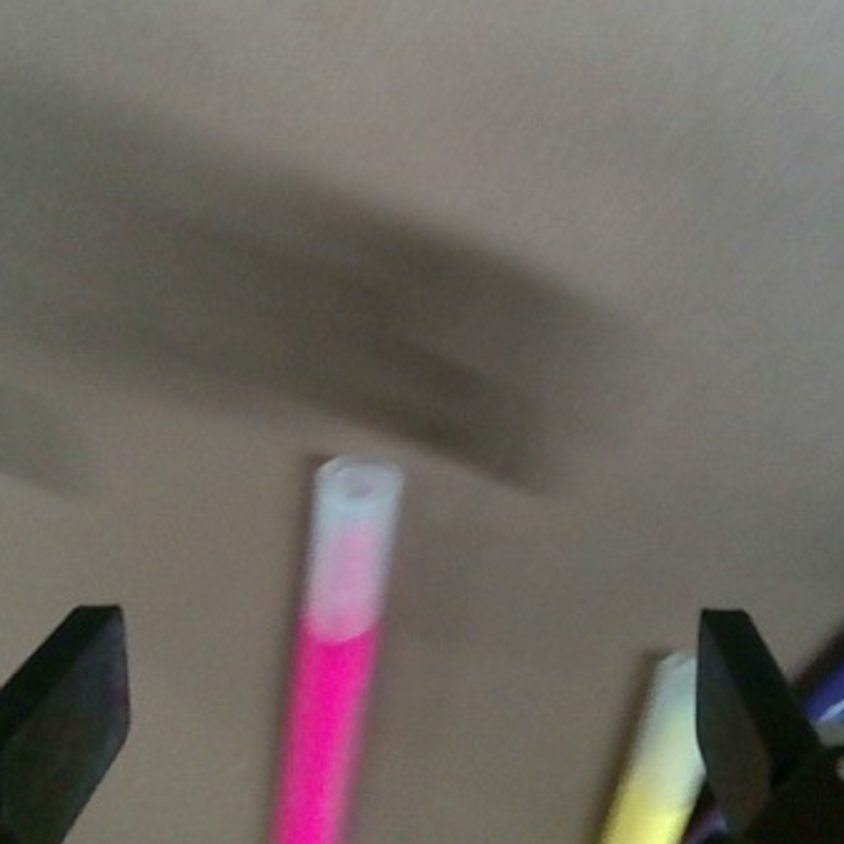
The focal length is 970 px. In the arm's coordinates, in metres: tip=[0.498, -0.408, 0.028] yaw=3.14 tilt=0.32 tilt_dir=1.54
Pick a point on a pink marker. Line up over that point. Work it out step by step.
Pink marker: at (356, 492)
Where the gripper would land: (423, 533)
Gap right in the image ≈ -0.012 m
Gap up in the image ≈ 0.014 m
Image right, in the arm's axes = (cos(yaw), sin(yaw)) = (cos(3.14), sin(3.14)) = (-1.000, 0.002)
Image up, in the arm's axes = (-sin(yaw), cos(yaw)) = (-0.002, -1.000)
Move = gap right * image right + gap up * image up = -0.012 * (-1.000, 0.002) + 0.014 * (-0.002, -1.000) = (0.012, -0.014) m
Goal = tip + move = (0.498, -0.408) + (0.012, -0.014) = (0.510, -0.422) m
Length of the move = sqrt(0.012^2 + (-0.014)^2) = 0.018 m
Already lined up (within 0.02 m)? 0.018 < 0.02, so yes
